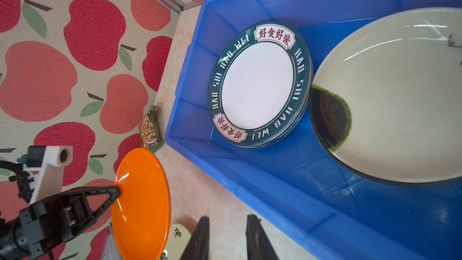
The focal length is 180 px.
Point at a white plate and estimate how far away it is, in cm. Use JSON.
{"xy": [401, 73], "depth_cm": 18.0}
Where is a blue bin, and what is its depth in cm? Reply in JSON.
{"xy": [395, 237], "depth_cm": 17.0}
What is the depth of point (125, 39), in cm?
56.5
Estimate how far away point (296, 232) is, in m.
0.144
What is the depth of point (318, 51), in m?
0.253
